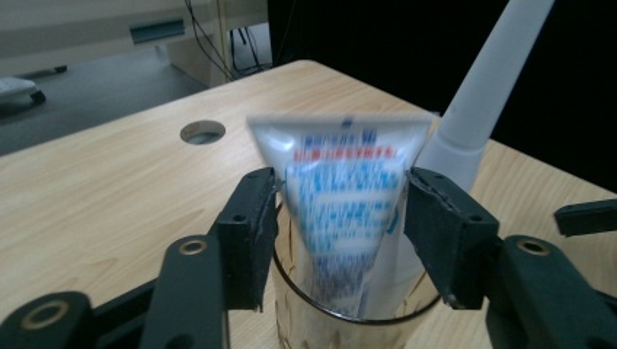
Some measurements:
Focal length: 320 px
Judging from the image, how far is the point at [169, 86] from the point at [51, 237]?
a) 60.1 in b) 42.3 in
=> a
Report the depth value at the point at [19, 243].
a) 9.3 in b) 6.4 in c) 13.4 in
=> a
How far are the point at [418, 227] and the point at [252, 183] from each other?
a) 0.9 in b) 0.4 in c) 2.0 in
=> c
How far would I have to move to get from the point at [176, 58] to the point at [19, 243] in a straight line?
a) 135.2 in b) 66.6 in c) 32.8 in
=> b
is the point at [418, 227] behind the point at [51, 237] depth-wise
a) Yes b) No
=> b
